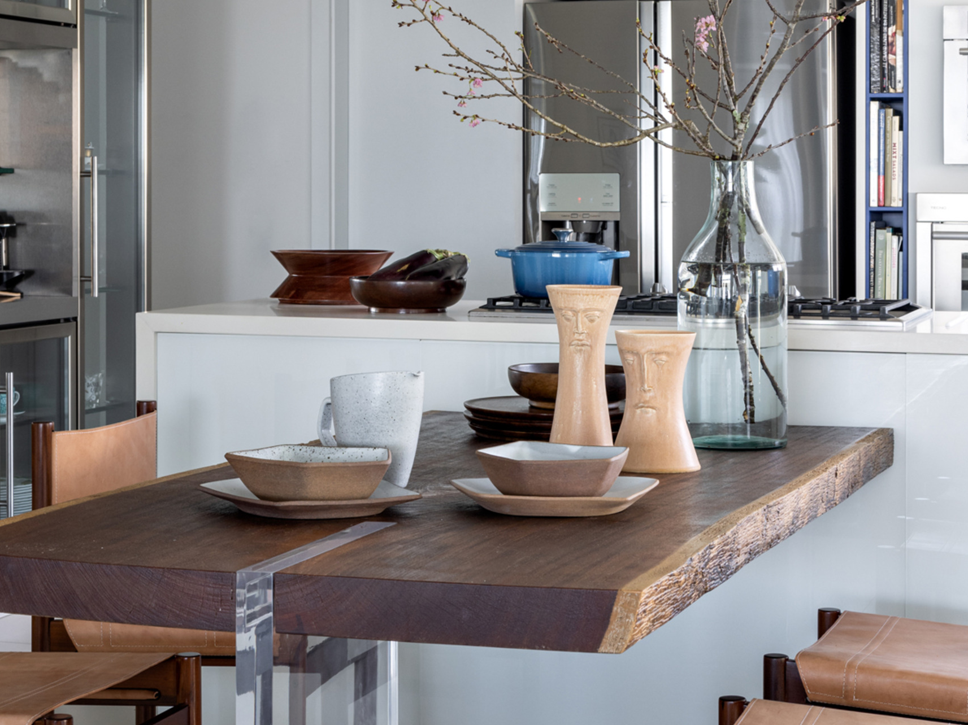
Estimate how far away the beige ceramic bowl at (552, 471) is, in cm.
232.4
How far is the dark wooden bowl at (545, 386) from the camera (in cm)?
297.1
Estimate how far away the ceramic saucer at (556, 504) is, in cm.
228.9
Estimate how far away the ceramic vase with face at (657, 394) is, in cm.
270.7
